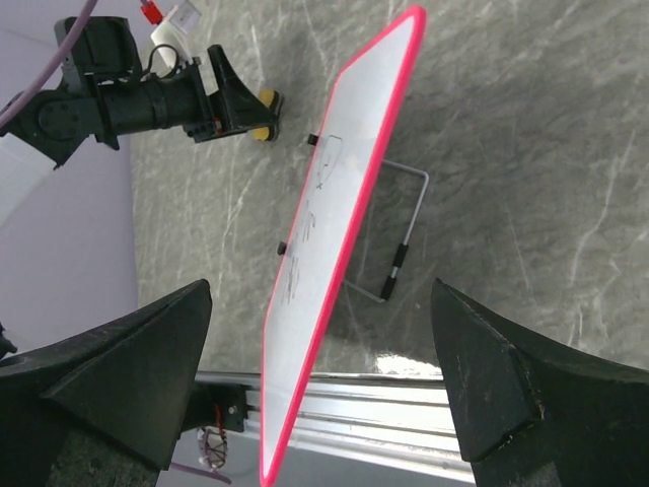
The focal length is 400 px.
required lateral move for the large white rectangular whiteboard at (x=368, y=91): right
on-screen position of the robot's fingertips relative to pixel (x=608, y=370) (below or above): above
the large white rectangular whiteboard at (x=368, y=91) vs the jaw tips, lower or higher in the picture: higher
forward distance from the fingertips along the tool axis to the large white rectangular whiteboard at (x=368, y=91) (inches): 7.6
